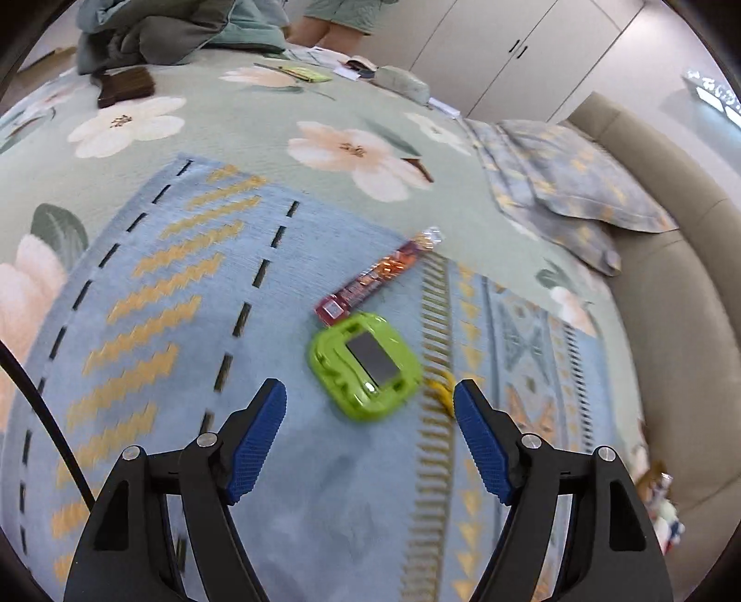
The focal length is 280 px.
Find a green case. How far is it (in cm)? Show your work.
Position in the image: (366, 366)
Edge pixels: (335, 324), (397, 408)
Span in the image = sqrt((397 - 335)**2 + (408 - 324)**2) = 104 px
True span ~ 6.7 cm
Depth = focal length * true span / span in the image = 280 * 6.7 / 104 = 18.0 cm
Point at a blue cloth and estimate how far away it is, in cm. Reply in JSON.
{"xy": [185, 324], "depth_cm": 15.5}
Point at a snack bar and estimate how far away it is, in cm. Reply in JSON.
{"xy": [380, 273], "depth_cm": 22.4}
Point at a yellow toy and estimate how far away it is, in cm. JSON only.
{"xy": [440, 391], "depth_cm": 21.0}
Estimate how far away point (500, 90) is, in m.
1.270
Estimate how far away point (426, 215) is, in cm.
33.8
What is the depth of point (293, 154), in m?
0.293
